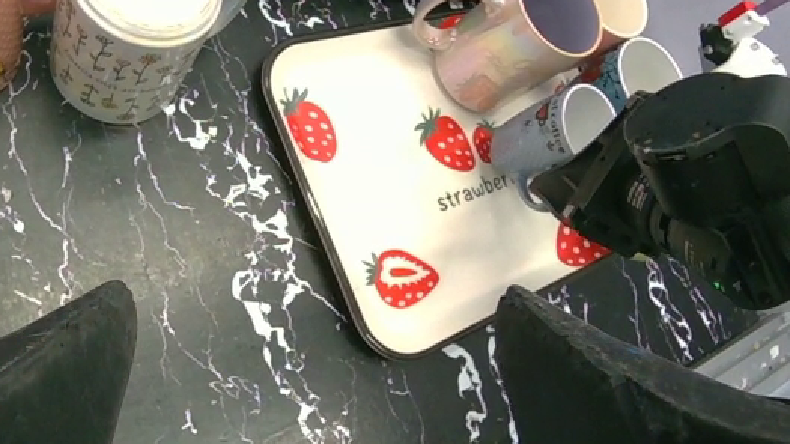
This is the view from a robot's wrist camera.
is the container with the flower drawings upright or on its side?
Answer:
upright
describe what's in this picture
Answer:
A white tray with strawberry prints sits on a black marbled surface with several mugs at its far end, a flower-patterned container to the left and black gripper parts in view.
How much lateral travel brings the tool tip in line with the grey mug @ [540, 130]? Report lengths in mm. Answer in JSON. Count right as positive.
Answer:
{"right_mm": 169}
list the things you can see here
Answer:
tray, several mugs, flower-patterned container, black gripper parts, marbled surface
